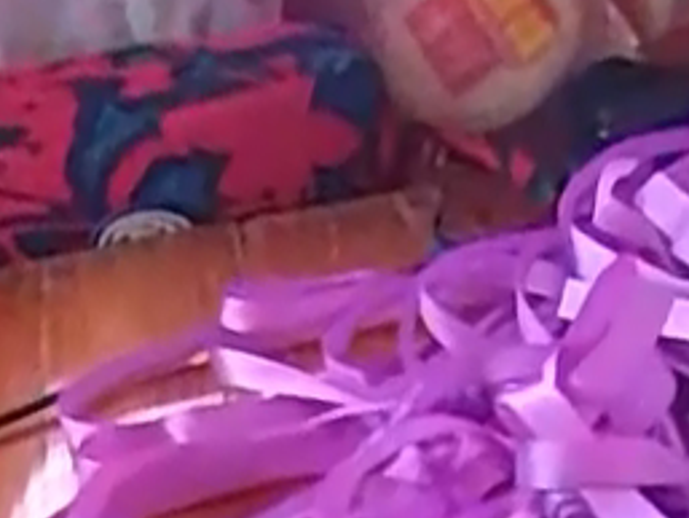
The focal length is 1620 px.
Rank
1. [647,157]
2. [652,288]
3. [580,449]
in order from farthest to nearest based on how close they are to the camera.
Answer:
[647,157] > [652,288] > [580,449]

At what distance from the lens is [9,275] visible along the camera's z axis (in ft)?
1.84

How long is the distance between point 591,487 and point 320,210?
254 millimetres

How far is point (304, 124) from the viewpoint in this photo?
559 millimetres

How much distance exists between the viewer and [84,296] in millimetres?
546

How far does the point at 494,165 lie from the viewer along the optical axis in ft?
1.87

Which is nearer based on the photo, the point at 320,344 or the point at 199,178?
the point at 320,344

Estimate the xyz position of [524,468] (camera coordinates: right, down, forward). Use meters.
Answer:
(0.036, 0.042, 0.327)

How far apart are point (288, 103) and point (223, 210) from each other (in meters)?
0.04

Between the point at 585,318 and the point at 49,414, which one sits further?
the point at 49,414

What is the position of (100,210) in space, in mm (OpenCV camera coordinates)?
(-83, -16, 556)

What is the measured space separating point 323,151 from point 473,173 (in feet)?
0.19

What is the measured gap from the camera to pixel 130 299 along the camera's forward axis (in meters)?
0.55

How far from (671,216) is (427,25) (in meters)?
0.28

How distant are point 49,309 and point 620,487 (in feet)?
0.92

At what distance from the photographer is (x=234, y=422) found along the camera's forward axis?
42.3cm

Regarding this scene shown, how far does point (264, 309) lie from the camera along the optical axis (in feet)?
1.54

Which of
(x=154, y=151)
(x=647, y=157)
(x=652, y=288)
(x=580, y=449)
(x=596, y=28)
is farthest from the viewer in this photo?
(x=596, y=28)

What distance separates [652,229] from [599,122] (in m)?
0.11

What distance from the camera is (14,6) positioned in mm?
589

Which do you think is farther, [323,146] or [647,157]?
[323,146]

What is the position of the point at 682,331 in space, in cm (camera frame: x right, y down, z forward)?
(7.7, 1.6, 36.3)

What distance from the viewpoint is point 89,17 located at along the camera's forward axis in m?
0.61
